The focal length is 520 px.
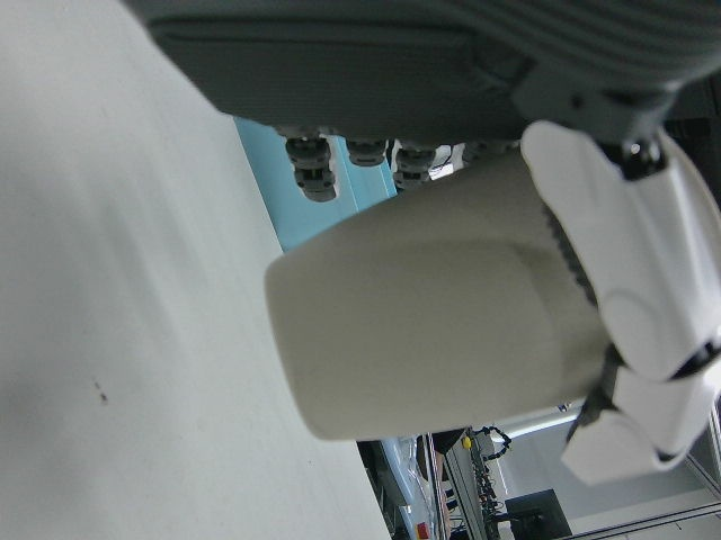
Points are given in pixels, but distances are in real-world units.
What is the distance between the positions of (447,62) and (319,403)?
3.31 inches

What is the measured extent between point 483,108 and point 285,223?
44.3 cm

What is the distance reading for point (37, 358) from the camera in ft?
0.63

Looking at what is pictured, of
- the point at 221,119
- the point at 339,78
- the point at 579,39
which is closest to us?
the point at 579,39

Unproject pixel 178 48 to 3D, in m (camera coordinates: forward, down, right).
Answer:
(0.077, -0.032, -0.027)

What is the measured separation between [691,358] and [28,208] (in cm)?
22.9

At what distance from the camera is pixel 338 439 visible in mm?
131

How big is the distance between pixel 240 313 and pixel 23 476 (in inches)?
8.28

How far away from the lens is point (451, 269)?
0.376 ft

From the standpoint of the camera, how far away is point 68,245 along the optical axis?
0.739 feet

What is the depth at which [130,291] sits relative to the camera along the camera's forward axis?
0.26m

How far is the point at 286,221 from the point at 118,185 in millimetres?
245

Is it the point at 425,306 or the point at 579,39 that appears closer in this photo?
the point at 579,39

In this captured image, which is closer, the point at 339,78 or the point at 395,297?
the point at 339,78

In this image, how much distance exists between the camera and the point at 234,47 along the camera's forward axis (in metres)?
0.07

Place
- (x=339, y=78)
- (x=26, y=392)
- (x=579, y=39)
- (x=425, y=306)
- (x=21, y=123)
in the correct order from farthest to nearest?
(x=21, y=123) > (x=26, y=392) > (x=425, y=306) > (x=339, y=78) > (x=579, y=39)

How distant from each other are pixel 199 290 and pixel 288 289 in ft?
0.71

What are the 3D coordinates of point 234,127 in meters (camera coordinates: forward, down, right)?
(0.490, -0.132, -0.120)

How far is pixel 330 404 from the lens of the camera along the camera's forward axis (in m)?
0.12

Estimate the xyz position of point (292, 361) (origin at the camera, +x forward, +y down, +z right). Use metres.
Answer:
(0.126, 0.023, -0.017)

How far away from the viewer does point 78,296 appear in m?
0.22

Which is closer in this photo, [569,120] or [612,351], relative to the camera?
[569,120]

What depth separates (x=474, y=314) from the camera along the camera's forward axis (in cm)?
11.2
